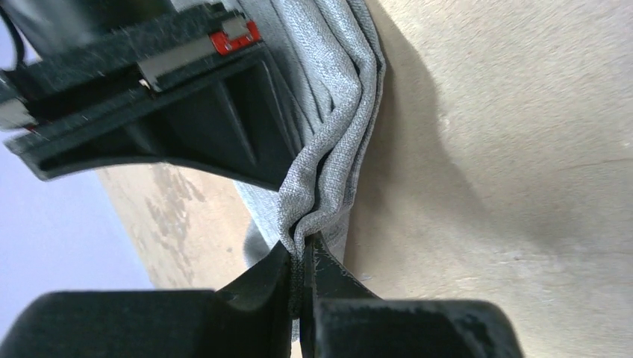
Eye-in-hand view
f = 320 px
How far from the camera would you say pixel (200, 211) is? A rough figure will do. 32cm
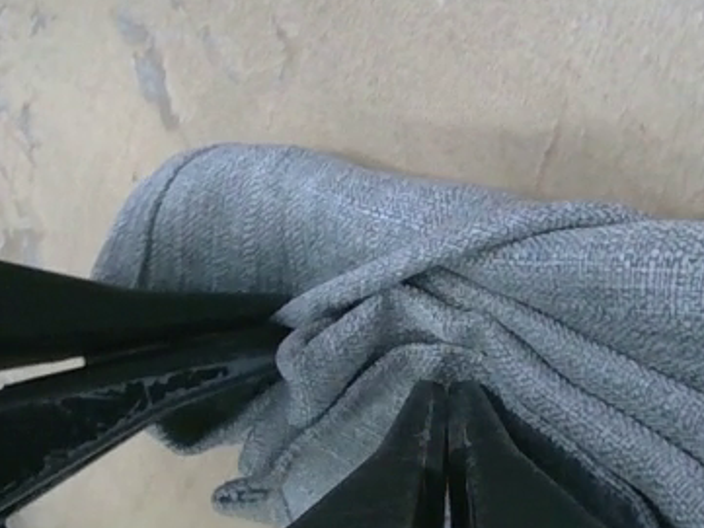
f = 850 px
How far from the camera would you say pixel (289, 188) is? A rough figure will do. 17cm
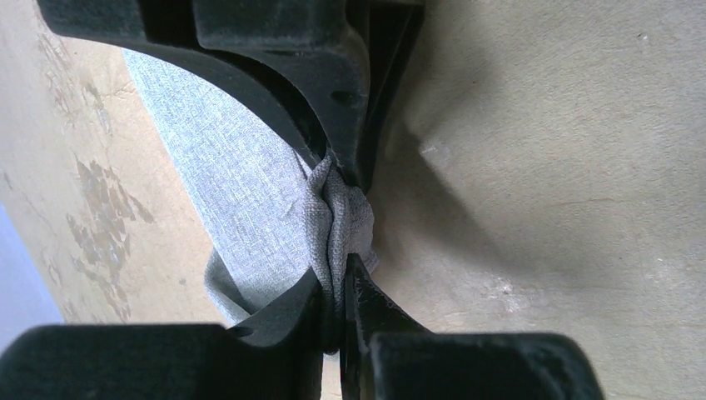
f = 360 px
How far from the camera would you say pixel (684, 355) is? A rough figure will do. 12cm
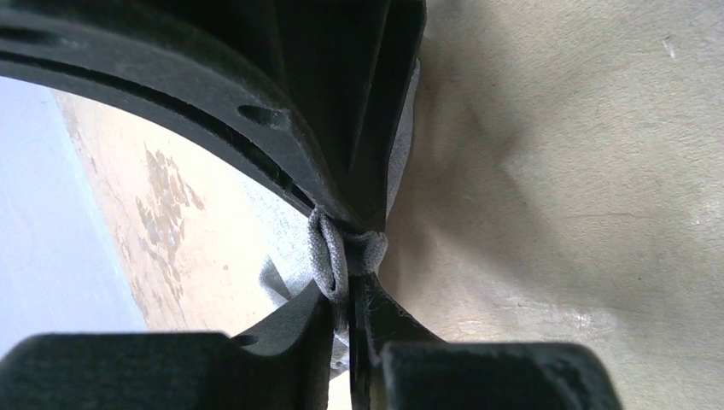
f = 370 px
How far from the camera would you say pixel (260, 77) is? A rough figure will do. 6cm
